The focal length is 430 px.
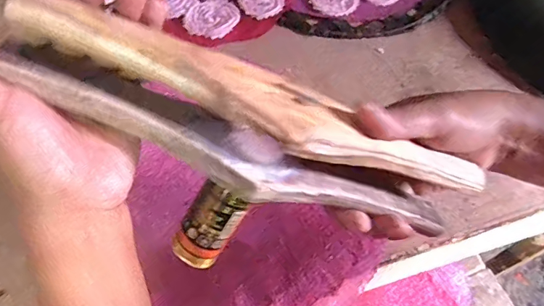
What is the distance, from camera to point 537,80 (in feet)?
2.579

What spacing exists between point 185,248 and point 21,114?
135 mm

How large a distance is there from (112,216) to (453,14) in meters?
0.631

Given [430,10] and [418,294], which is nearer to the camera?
[430,10]

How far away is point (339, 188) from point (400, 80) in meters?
0.390

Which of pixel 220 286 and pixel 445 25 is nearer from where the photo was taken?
pixel 220 286

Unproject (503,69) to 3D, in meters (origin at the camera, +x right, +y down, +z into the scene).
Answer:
(0.320, -0.118, 0.629)

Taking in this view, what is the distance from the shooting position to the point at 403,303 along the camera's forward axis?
3.474 feet

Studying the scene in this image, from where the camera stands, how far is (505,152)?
31.4cm

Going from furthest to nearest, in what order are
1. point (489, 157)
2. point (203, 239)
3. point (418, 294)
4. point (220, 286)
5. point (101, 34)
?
point (418, 294) → point (220, 286) → point (489, 157) → point (203, 239) → point (101, 34)

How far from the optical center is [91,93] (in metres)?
0.208

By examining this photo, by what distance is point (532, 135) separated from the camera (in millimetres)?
311

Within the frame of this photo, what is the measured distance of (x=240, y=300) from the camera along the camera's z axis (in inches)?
17.40

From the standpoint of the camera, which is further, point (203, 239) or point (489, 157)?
point (489, 157)

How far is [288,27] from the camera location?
0.634m

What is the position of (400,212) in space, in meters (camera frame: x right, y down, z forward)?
(0.082, 0.039, 0.289)

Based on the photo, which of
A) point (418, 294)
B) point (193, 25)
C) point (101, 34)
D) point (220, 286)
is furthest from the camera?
point (418, 294)

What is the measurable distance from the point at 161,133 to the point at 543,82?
0.772 m

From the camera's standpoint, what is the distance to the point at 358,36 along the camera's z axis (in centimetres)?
64.5

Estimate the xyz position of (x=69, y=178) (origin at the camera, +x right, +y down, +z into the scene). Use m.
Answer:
(-0.104, 0.013, 0.210)

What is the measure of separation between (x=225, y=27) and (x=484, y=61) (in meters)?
0.370

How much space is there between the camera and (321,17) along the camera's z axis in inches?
25.72

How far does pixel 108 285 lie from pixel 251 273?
240mm
